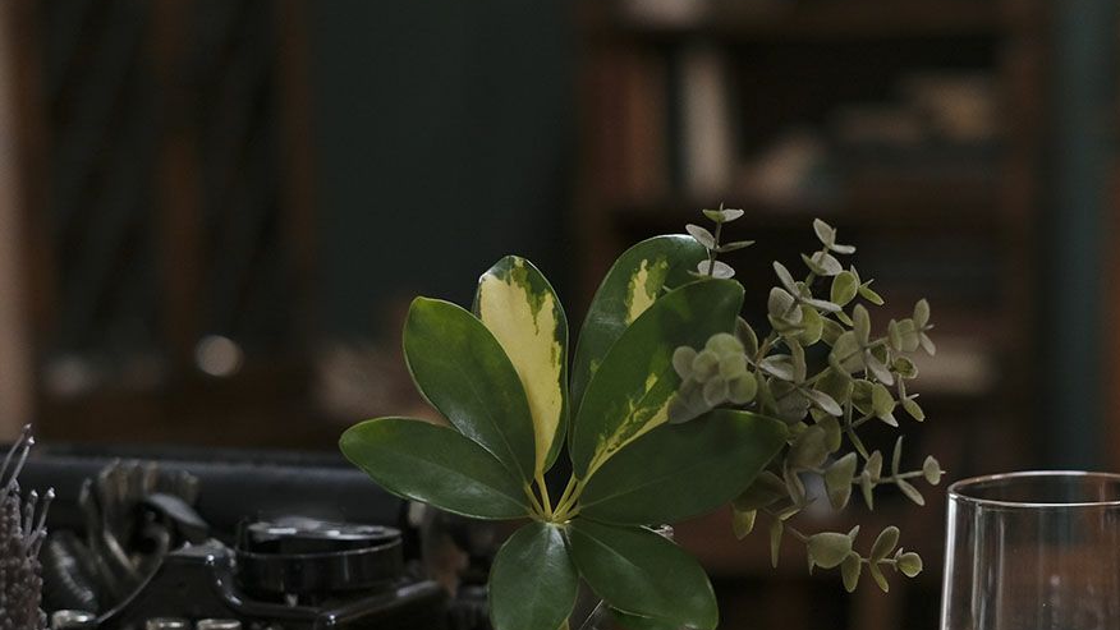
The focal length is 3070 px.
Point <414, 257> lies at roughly 430 cm from the camera.
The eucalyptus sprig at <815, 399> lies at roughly 119 cm from the camera.
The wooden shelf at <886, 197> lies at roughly 402 cm from the camera.
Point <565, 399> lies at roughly 123 cm from the camera.
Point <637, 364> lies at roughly 120 cm from the camera.
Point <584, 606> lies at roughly 125 cm from the camera.
